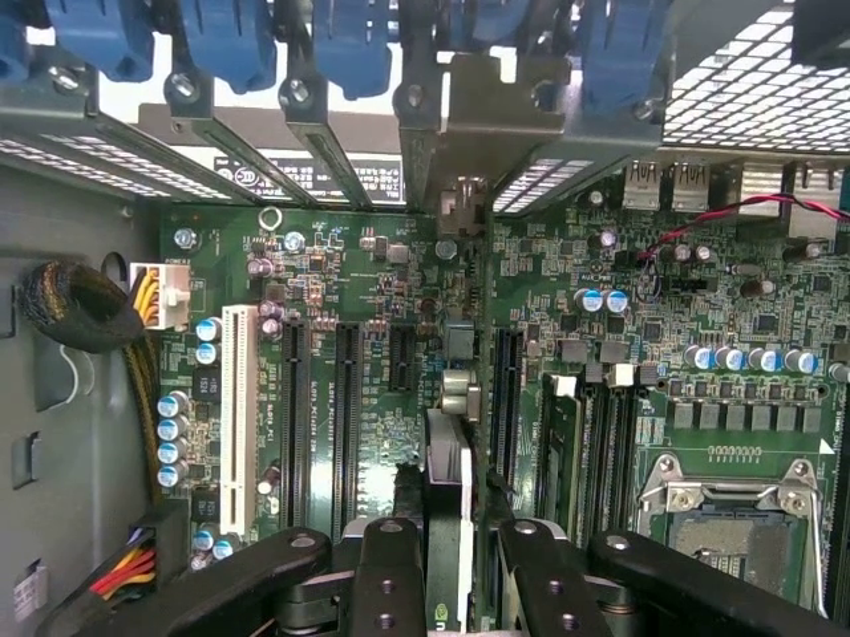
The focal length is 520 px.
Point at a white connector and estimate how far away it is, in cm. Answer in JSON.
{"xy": [241, 361], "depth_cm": 19.4}
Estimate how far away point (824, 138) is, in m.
0.151
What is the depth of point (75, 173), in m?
0.143
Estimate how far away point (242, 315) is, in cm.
19.1
